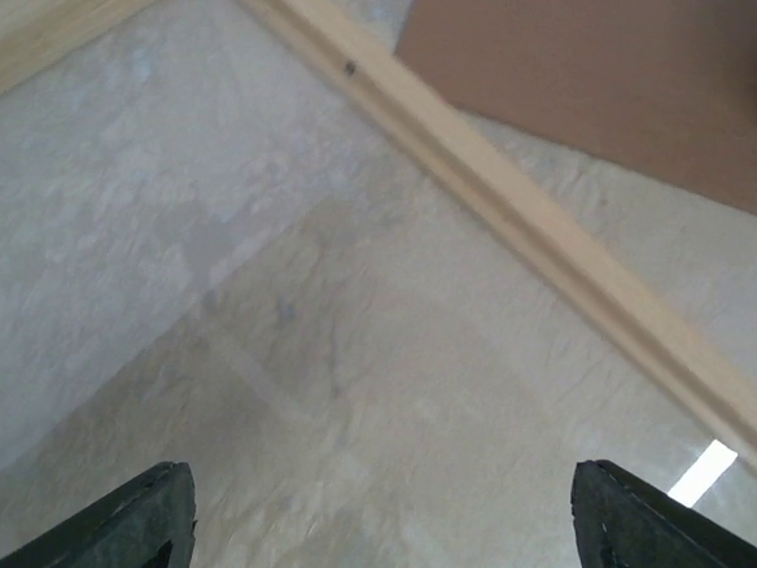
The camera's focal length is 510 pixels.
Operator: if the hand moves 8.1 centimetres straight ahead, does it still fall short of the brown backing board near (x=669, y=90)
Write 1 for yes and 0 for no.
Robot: 1
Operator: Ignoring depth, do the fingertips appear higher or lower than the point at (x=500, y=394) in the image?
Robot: The fingertips are lower in the image.
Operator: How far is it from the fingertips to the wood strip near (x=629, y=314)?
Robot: Estimated at 14.5 centimetres.
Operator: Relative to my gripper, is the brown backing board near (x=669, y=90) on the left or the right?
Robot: My answer: right.
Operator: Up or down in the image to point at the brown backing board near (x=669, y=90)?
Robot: Up in the wrist-cam view.
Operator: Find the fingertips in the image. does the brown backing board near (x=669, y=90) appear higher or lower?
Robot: The brown backing board near (x=669, y=90) is higher in the image.
